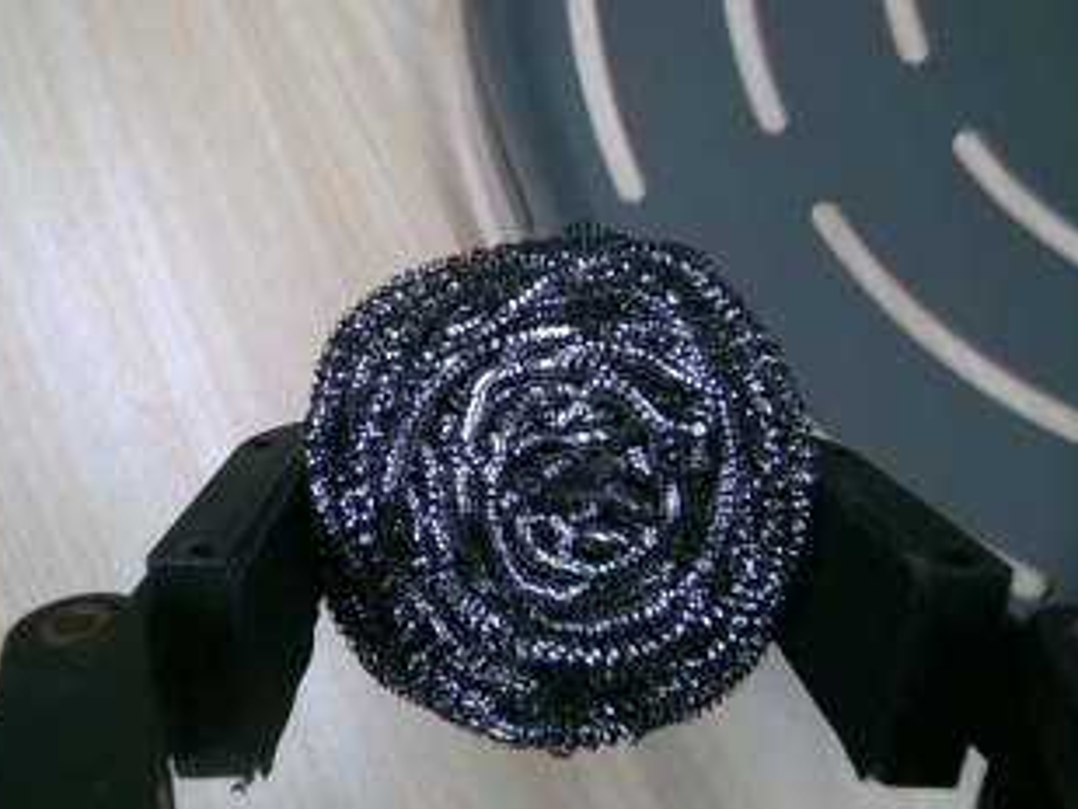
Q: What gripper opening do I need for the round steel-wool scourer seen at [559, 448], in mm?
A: Around 45 millimeters, I'd say.
